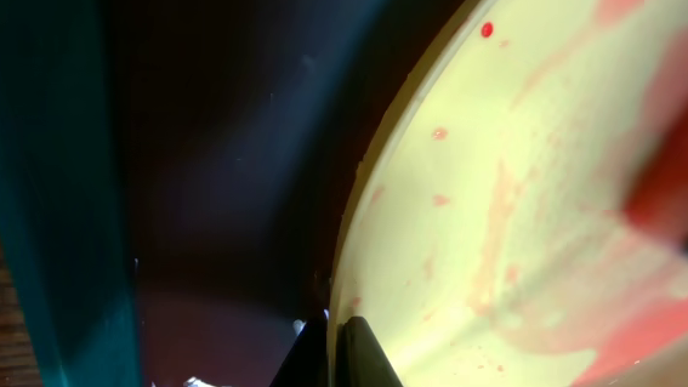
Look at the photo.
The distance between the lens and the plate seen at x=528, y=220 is 10 cm.
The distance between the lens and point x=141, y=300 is 8 cm.
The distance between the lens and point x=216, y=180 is 8 cm.
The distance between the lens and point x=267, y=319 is 10 cm.
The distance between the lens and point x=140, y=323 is 9 cm.
